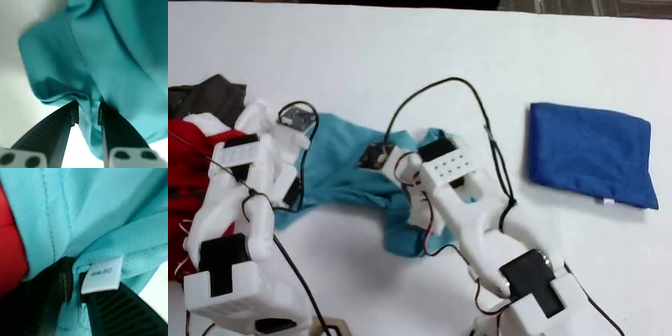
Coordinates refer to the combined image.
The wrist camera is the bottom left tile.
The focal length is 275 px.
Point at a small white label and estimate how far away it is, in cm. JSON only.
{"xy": [102, 274], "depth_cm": 11.1}
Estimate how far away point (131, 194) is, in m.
0.116
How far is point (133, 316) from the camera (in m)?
0.089
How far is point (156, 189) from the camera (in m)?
0.117
